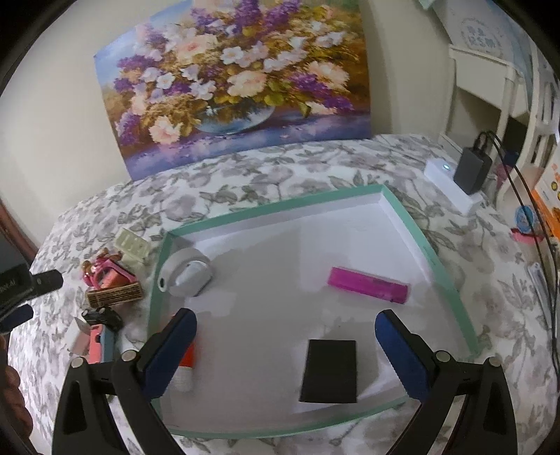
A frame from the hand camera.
### From where this photo was taken, how far away is the white box located at <448, 183>?
Approximately 0.257m.

### Which is farther away in this picture, the magenta bar located at <367, 288> or the flower painting located at <238, 80>?
The flower painting is deeper.

### Please tell me the depth of the white round gadget located at <187, 271> as seen from the camera.
It's 0.204m away.

